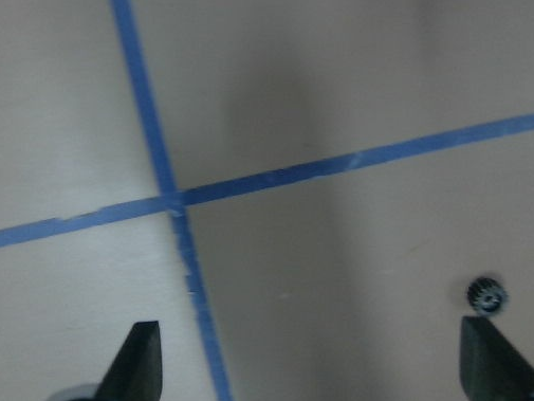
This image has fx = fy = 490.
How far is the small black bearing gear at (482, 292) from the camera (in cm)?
30.6
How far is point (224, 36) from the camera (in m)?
0.26
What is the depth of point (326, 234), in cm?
28.6
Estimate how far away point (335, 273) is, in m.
0.29
